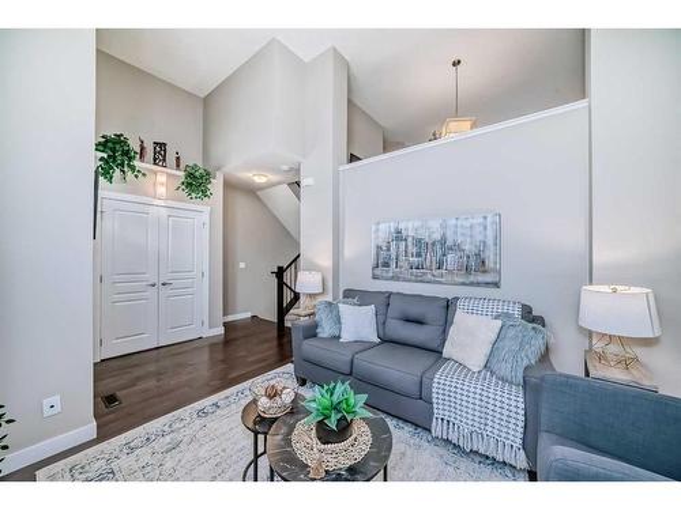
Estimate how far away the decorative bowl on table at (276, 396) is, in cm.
155.8
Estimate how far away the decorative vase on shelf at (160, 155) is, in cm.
405.1
